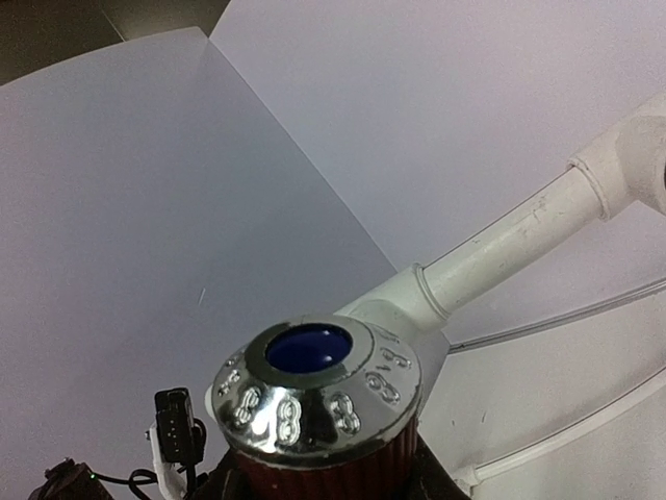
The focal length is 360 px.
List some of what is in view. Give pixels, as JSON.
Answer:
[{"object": "white tee fitting", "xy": [401, 302]}]

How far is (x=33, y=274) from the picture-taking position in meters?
0.37

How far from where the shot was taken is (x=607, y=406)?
1.150 ft

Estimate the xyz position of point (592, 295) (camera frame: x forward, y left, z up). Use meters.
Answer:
(0.542, -0.502, -0.084)

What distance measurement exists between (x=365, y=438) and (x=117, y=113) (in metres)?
0.65

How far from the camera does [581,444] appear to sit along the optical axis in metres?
0.34

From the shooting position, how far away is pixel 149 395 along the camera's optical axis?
1.360 ft

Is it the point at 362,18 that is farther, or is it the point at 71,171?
the point at 362,18

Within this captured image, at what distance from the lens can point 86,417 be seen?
0.35 m

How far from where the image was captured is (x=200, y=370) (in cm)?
47.0

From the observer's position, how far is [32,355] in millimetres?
337

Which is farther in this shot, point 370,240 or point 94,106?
point 370,240

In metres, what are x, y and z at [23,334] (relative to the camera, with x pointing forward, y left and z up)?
(0.338, 0.387, -0.108)

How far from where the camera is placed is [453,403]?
0.61 meters

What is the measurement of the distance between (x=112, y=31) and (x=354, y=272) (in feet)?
4.21

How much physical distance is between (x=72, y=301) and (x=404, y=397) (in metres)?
0.49

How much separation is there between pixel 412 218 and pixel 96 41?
1272mm

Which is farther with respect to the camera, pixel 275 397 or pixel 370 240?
pixel 370 240
